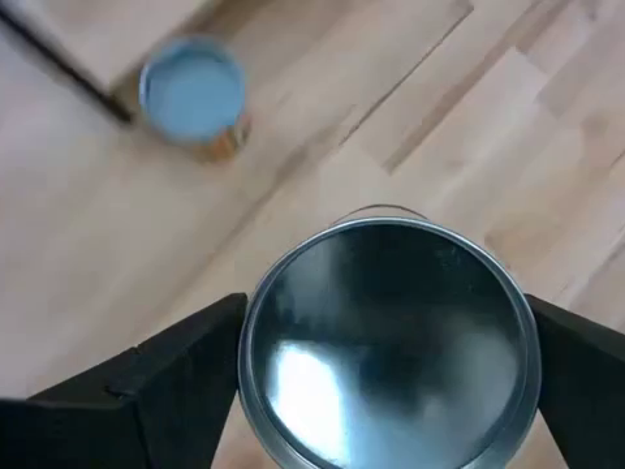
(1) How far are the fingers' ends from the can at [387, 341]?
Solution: Right now, the can at [387, 341] is 14mm from the gripper tips.
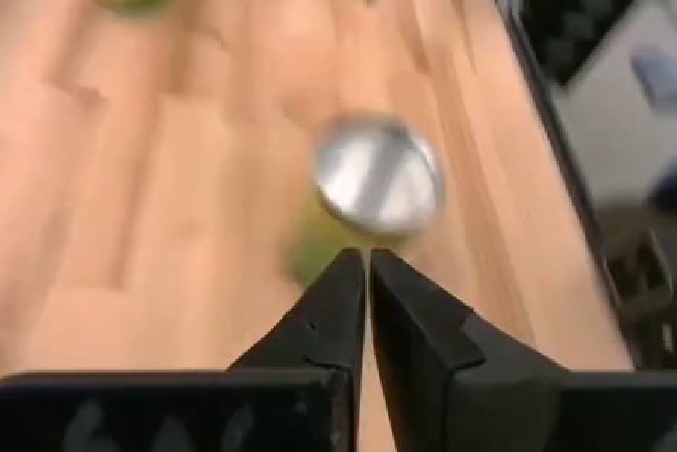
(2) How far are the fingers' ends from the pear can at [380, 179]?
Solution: Right now, the pear can at [380, 179] is 130mm from the gripper tips.
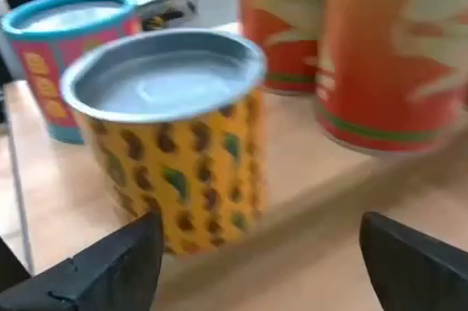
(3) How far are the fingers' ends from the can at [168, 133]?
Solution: Right now, the can at [168, 133] is 41mm from the gripper tips.
